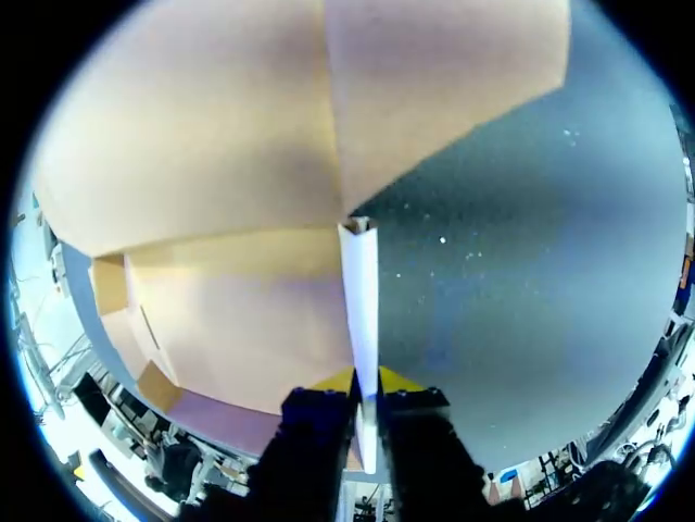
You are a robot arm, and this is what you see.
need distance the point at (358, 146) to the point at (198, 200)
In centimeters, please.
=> Approx. 8.0 cm.
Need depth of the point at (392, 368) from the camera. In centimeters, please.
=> Approx. 11.8 cm.
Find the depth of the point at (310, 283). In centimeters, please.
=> Approx. 9.7 cm.
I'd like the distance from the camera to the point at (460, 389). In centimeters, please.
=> Approx. 12.2 cm.
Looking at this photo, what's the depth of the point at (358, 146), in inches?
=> Approx. 3.0 in.
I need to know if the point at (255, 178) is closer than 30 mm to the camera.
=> No.
